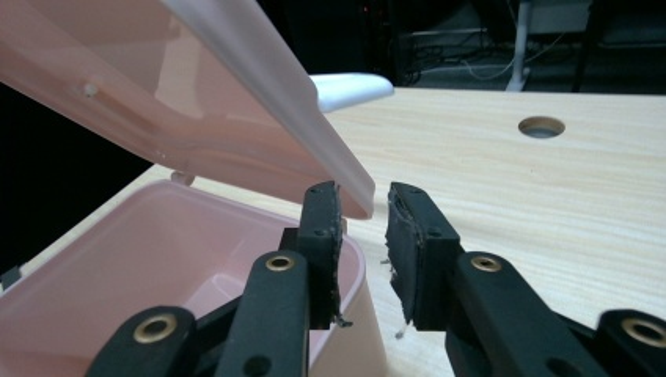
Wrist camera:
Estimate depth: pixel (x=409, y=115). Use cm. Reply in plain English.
The depth at pixel (x=409, y=115) is 50.3 centimetres.

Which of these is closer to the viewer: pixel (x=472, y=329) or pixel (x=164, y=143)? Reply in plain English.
From the camera's viewpoint, the closer of pixel (x=472, y=329) and pixel (x=164, y=143) is pixel (x=472, y=329).

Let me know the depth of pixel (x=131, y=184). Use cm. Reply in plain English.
Pixel (x=131, y=184) is at a depth of 54.9 centimetres.

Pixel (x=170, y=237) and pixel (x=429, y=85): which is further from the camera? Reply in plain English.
Comparing how far pixel (x=170, y=237) and pixel (x=429, y=85) are from the camera, the farther is pixel (x=429, y=85).

